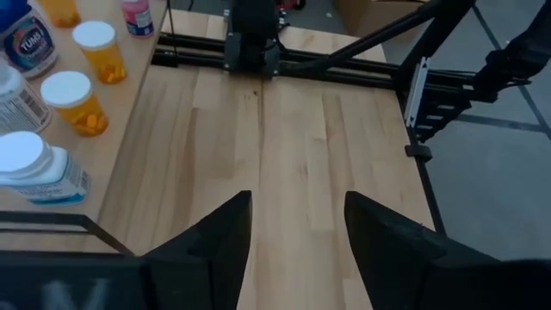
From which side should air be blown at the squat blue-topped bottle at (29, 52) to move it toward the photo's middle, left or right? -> Left
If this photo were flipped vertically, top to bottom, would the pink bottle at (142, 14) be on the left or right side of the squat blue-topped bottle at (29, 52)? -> Right
